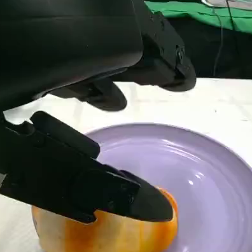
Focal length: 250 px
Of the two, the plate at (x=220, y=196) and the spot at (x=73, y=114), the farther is the spot at (x=73, y=114).
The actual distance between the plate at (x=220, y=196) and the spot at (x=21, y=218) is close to 18 cm.
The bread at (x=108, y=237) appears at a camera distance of 14 cm.
